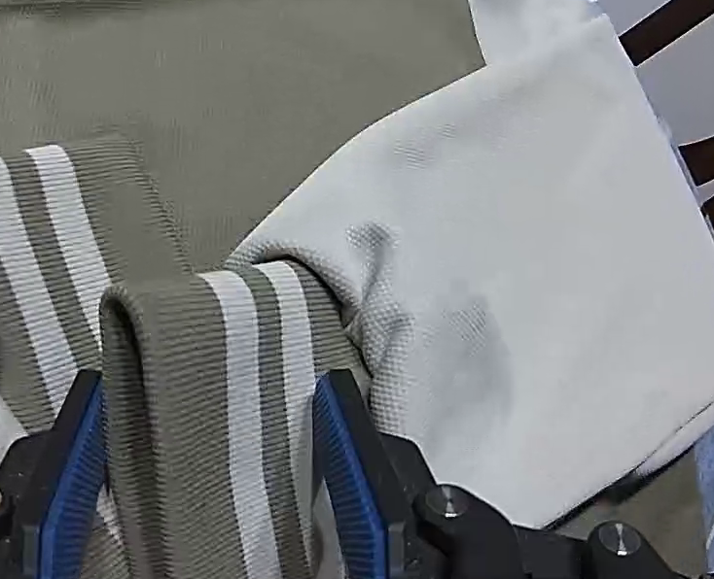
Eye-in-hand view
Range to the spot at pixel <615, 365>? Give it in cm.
21.0 centimeters
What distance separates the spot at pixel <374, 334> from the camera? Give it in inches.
6.0 inches
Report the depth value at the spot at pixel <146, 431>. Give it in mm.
108 millimeters
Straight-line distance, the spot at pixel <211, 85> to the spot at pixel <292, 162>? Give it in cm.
3.3 centimeters
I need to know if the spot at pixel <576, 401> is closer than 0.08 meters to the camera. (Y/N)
N
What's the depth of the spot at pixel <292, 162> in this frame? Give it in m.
0.170 meters
